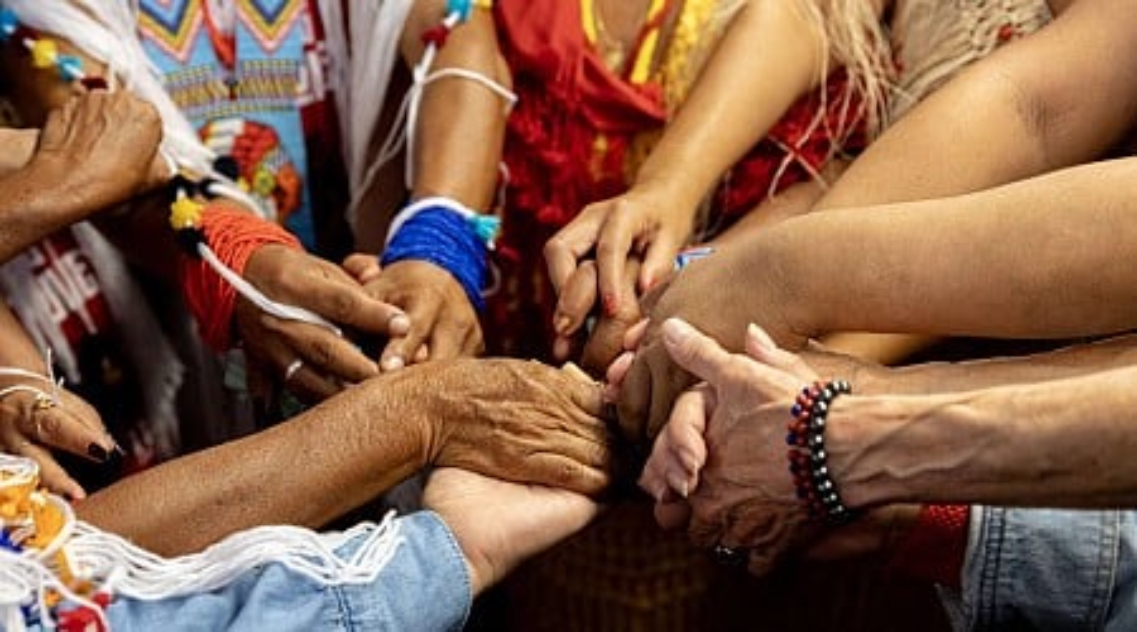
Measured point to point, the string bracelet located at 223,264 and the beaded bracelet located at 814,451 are 0.41 metres apart.
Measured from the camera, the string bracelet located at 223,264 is 1.43 metres away.
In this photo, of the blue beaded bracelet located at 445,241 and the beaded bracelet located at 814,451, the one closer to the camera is the beaded bracelet.
